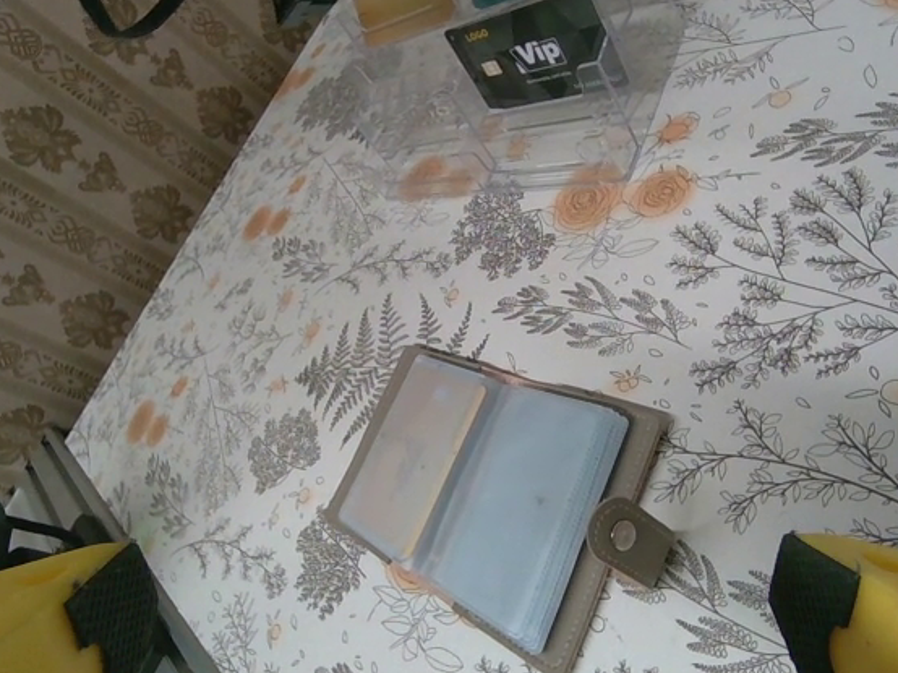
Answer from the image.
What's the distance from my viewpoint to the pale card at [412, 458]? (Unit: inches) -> 12.1 inches.
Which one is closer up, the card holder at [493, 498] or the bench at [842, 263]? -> The bench.
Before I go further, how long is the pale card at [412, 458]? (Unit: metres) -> 0.092 metres.
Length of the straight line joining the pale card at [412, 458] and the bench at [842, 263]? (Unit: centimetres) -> 20.0 centimetres.
